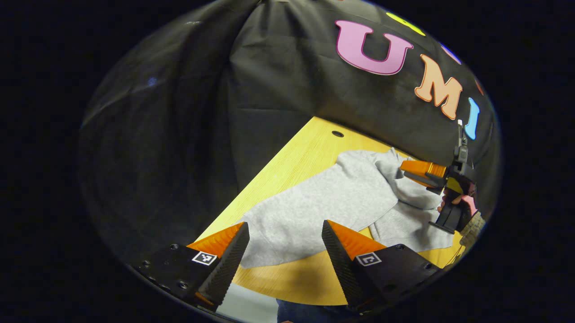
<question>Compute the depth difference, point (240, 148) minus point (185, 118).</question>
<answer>~32.6 cm</answer>
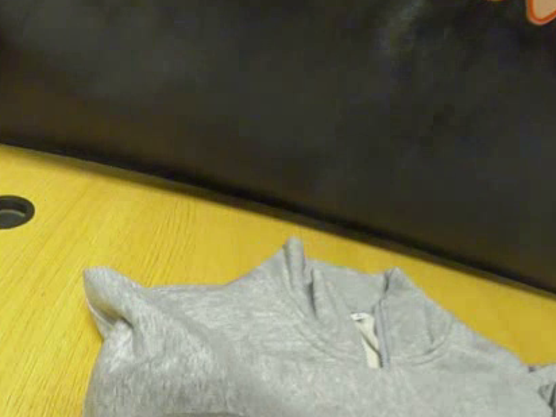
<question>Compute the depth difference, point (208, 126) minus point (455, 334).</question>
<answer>~7.3 cm</answer>
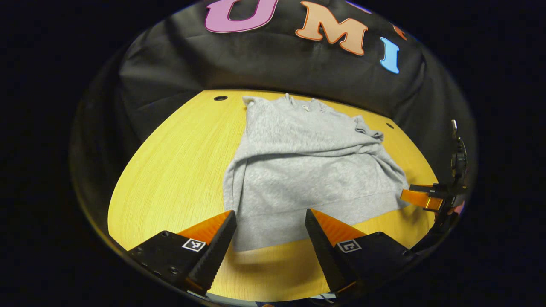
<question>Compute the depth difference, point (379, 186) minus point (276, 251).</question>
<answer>~7.8 cm</answer>
